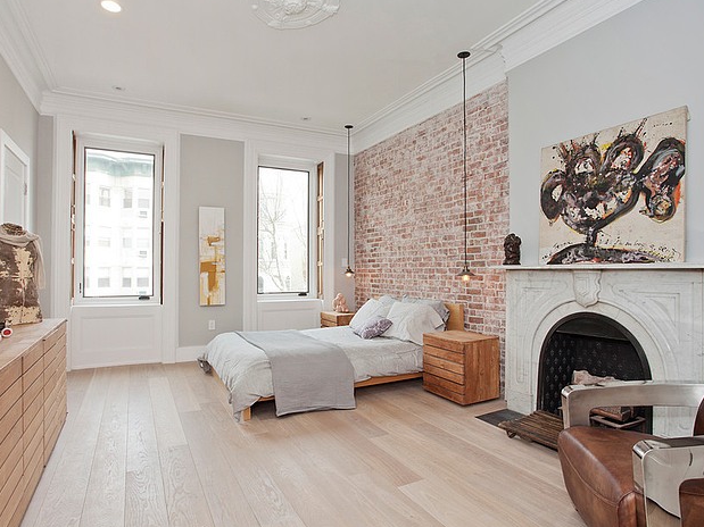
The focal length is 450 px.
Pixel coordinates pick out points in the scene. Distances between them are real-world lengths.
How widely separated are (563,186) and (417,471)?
2.31 metres

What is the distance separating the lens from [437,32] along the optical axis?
3774 mm

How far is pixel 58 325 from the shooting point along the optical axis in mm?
3171

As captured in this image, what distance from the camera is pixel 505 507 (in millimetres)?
2245

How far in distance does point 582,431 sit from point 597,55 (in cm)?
262

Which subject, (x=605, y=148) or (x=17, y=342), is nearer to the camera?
(x=17, y=342)

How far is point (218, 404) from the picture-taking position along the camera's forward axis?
398cm

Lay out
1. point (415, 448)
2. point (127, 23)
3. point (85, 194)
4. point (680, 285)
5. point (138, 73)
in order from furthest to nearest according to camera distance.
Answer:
point (85, 194)
point (138, 73)
point (127, 23)
point (415, 448)
point (680, 285)

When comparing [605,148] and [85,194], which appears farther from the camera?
[85,194]

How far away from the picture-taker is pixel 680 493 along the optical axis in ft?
5.22

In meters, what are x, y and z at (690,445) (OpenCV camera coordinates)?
(1.11, 0.60, 1.43)

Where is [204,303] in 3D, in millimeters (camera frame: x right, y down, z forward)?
(-1886, 519, 5794)

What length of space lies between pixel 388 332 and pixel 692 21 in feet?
11.3

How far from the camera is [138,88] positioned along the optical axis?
5.02 m

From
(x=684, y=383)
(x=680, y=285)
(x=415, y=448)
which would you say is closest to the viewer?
(x=684, y=383)

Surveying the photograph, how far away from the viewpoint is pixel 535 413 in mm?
3338

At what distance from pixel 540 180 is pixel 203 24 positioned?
300cm

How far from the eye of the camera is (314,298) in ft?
21.8

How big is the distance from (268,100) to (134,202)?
6.97ft

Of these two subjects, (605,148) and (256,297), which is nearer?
(605,148)

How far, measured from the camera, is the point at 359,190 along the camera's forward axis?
6.65 m

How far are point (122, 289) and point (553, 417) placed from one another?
500cm

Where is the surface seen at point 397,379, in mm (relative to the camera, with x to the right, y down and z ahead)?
(447, 1142, 4369)
